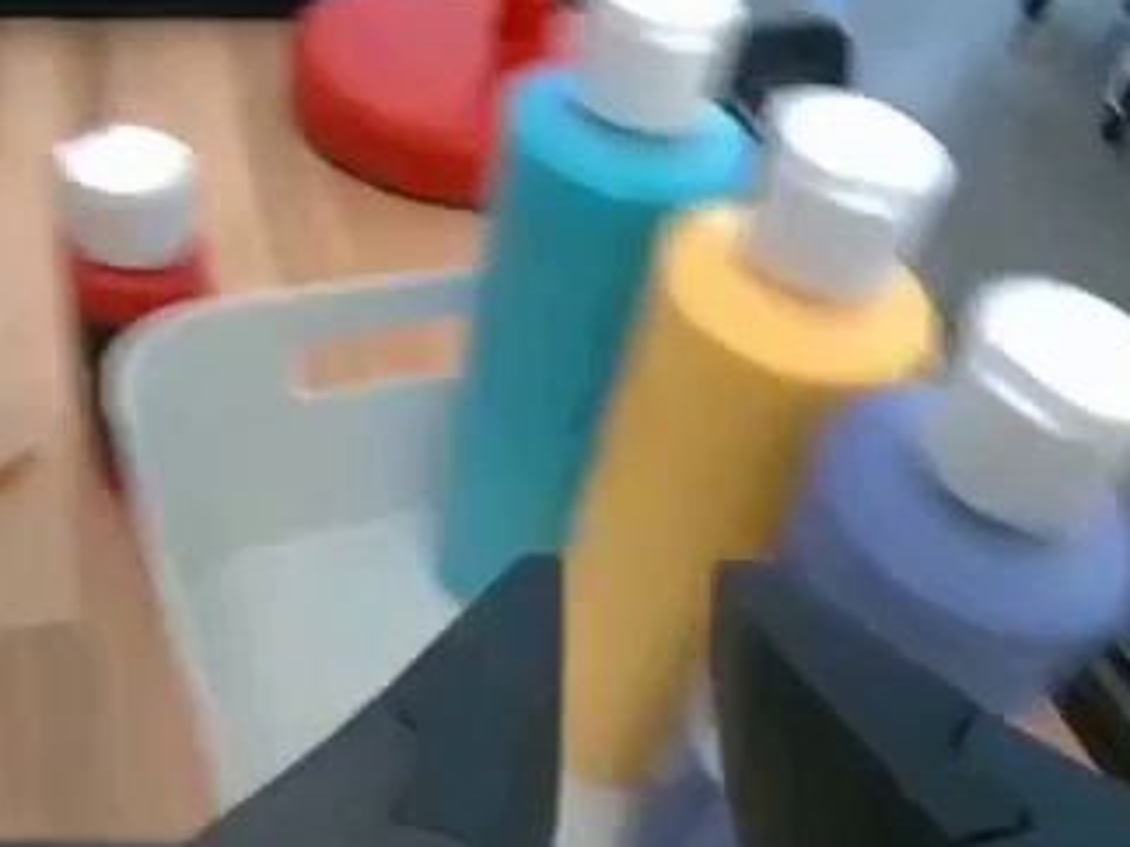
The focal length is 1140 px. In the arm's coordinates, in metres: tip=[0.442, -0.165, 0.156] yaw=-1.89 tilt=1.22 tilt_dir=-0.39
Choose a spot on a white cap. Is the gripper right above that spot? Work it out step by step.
White cap: pixel (1065, 400)
Going straight down, the gripper lands: below the picture
Error right in the picture ≈ 0.053 m
Error up in the picture ≈ 0.040 m
Picture right, in the arm's axes = (cos(yaw), sin(yaw)) = (cos(-1.89), sin(-1.89)) = (-0.314, -0.949)
Picture up, in the arm's axes = (-sin(yaw), cos(yaw)) = (0.949, -0.314)
Move = error right * picture right + error up * picture up = 0.053 * (-0.314, -0.949) + 0.040 * (0.949, -0.314) = (0.021, -0.063) m
Goal = tip + move = (0.442, -0.165) + (0.021, -0.063) = (0.463, -0.228) m
Length of the move = sqrt(0.021^2 + (-0.063)^2) = 0.066 m
Lined up (within 0.02 m)? 0.066 >= 0.02, so no
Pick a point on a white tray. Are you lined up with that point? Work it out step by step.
White tray: pixel (281, 477)
Going straight down, the gripper lands: below the picture
Error right in the picture ≈ -0.056 m
Error up in the picture ≈ 0.145 m
Picture right, in the arm's axes = (cos(yaw), sin(yaw)) = (cos(-1.89), sin(-1.89)) = (-0.314, -0.949)
Picture up, in the arm's axes = (-sin(yaw), cos(yaw)) = (0.949, -0.314)
Move = error right * picture right + error up * picture up = -0.056 * (-0.314, -0.949) + 0.145 * (0.949, -0.314) = (0.155, 0.008) m
Goal = tip + move = (0.442, -0.165) + (0.155, 0.008) = (0.597, -0.157) m
Length of the move = sqrt(0.155^2 + 0.008^2) = 0.155 m
Lined up (within 0.02 m)? 0.155 >= 0.02, so no
